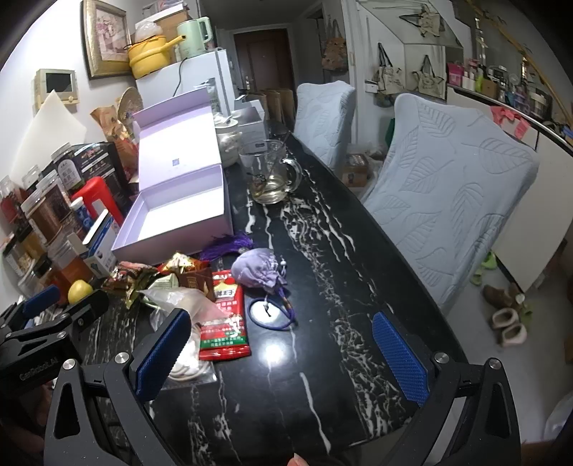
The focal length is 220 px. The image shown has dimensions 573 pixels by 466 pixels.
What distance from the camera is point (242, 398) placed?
0.185m

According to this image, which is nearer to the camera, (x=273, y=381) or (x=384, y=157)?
(x=273, y=381)

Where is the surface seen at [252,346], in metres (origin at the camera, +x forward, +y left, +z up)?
(0.229, 0.034, -0.115)

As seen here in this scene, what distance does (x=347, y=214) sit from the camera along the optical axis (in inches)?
14.90

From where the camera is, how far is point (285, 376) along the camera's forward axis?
0.200 m

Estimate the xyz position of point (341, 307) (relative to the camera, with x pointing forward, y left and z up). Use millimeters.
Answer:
(252, -71, -76)

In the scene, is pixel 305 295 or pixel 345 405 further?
pixel 305 295

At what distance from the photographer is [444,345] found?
187 millimetres

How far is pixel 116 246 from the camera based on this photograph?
0.320 metres

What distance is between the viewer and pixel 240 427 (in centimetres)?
16.0

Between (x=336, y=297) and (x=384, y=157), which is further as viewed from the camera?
(x=384, y=157)

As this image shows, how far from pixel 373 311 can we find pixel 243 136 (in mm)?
599

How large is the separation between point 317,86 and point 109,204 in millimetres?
915

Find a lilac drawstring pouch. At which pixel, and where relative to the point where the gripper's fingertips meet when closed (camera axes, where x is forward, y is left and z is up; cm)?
(256,271), offset (14.1, 3.3, 0.4)

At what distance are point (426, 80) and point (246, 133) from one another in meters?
2.287

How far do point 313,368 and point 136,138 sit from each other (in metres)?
0.849

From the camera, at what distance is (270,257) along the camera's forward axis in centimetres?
28.7

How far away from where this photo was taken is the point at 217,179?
1.642 feet
